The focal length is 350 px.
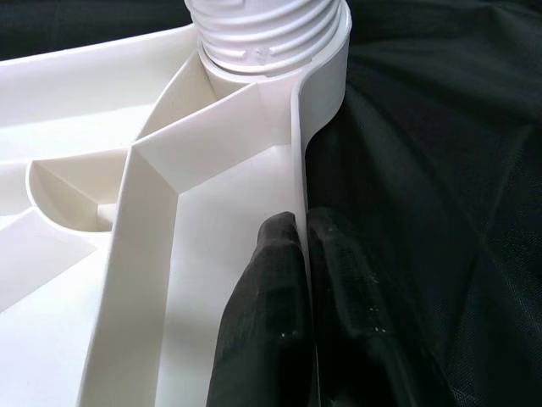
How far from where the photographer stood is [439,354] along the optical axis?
9.7 centimetres

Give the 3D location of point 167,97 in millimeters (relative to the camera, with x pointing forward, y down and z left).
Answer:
(151, -47, 48)

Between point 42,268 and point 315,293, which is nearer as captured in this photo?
point 315,293

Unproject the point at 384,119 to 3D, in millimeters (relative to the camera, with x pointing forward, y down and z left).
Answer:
(138, -34, -44)

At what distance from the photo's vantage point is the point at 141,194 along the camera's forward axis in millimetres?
132

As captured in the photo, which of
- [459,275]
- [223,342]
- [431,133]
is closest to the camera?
[223,342]

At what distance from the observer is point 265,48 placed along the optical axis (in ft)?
0.39

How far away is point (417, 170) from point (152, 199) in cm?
10.3

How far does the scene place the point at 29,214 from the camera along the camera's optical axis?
13.6 centimetres

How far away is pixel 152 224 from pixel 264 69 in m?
0.07

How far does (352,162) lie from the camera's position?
13.2 centimetres

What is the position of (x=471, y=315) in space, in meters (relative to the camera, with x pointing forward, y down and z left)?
(0.098, 0.032, -0.056)

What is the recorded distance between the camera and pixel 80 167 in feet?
0.48

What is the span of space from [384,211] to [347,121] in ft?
0.14

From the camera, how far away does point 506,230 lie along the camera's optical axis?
0.356 ft

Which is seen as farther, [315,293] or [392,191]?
[392,191]

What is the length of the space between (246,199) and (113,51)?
0.09m

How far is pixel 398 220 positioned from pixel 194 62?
4.44 inches

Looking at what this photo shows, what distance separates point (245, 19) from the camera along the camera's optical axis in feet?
0.35

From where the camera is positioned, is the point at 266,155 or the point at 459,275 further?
the point at 266,155

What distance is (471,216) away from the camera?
0.11 meters

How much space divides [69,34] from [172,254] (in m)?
0.17

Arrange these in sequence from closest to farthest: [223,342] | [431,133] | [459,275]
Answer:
1. [223,342]
2. [459,275]
3. [431,133]
